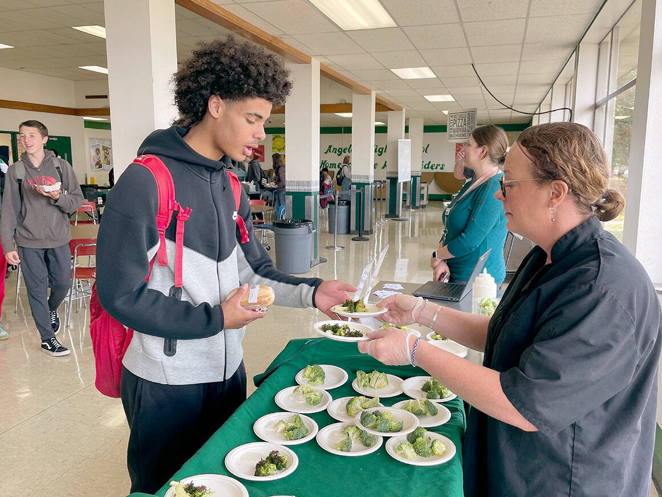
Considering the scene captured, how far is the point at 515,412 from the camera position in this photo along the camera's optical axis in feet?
3.47

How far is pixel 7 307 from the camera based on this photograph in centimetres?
531

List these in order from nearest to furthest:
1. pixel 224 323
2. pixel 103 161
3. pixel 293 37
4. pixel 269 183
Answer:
pixel 224 323 → pixel 293 37 → pixel 269 183 → pixel 103 161

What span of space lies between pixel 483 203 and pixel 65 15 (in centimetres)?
576

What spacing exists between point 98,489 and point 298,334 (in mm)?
2367

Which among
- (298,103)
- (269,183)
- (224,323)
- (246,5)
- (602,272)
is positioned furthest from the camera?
(269,183)

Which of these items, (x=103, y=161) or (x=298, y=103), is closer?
(x=298, y=103)

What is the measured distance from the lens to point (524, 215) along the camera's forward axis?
4.03 feet

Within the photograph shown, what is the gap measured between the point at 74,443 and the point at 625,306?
113 inches

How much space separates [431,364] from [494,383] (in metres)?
0.16

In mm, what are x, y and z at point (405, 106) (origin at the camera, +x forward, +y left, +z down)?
(13838, -2067, -3929)

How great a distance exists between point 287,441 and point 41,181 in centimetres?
361

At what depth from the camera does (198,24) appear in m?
6.31

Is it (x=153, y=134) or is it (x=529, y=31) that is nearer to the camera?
(x=153, y=134)

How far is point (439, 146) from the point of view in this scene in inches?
845

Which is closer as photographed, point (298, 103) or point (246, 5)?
point (246, 5)

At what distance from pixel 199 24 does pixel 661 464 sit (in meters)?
6.41

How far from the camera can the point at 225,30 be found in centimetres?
644

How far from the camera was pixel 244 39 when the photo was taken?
60.5 inches

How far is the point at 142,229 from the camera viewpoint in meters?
1.26

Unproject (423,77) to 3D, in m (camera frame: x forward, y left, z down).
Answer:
(9.30, -1.72, -3.18)

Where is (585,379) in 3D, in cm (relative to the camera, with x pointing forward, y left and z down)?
(100, -51, 26)

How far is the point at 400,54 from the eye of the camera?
7295 mm
